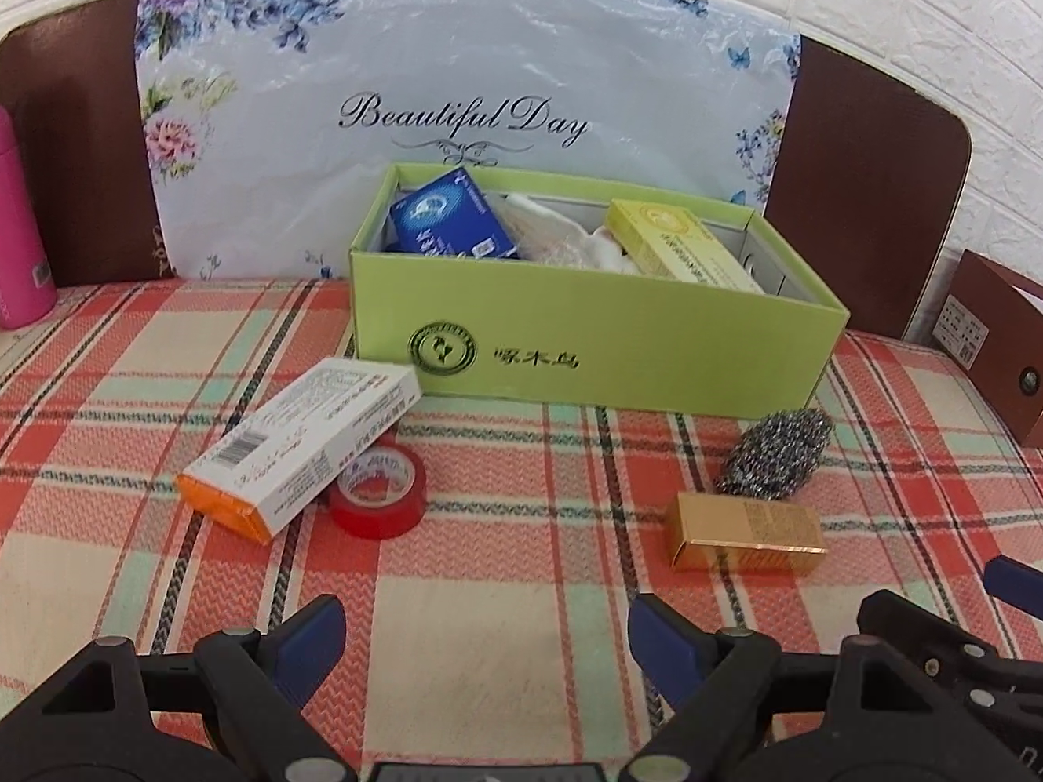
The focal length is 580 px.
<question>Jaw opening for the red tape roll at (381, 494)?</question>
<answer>Roughly 48 millimeters.</answer>
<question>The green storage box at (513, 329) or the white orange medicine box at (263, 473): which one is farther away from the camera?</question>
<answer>That's the green storage box.</answer>
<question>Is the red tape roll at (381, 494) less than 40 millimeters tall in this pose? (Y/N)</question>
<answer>Y</answer>
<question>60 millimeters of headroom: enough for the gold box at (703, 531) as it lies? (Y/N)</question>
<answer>Y</answer>
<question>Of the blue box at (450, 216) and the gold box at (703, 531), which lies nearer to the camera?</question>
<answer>The gold box.</answer>
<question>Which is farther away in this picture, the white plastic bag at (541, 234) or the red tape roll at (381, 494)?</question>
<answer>The more distant is the white plastic bag.</answer>
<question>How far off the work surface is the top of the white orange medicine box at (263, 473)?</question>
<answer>Its top is 38 millimeters up.</answer>
